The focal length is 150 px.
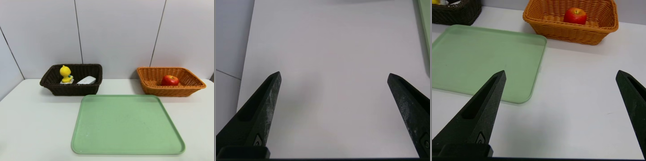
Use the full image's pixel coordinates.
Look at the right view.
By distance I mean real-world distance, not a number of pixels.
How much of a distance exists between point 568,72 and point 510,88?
0.17 meters

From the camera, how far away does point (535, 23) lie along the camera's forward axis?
43.4 centimetres

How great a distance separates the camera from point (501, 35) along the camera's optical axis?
52.7 centimetres

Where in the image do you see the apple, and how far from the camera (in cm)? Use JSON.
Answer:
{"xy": [575, 15], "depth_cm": 45.3}

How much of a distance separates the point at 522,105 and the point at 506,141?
9.2 cm

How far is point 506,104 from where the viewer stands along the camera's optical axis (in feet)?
1.23

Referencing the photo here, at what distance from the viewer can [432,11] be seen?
0.52 m

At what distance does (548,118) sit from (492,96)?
27.4 cm

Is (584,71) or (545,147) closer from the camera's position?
(545,147)

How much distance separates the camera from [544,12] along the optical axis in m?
0.58

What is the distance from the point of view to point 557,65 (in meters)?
0.44

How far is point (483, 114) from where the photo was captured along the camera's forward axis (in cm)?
7.9

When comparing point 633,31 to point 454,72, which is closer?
point 454,72

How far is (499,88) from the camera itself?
10.7 cm

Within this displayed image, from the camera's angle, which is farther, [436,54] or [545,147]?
[436,54]

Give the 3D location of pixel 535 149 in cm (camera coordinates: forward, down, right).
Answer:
(31.2, 14.8, -0.6)

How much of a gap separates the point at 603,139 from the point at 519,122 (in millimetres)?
196

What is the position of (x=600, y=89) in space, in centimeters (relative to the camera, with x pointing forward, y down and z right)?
(38.7, 2.4, 16.8)
